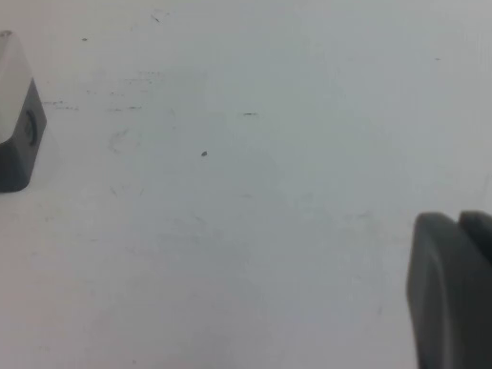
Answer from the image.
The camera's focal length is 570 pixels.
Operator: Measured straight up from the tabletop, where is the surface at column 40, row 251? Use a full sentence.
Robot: Relative to the tabletop, the height of the surface at column 40, row 251 is 0.0 cm.
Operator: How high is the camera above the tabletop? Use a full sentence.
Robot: The camera is 22.4 cm above the tabletop.
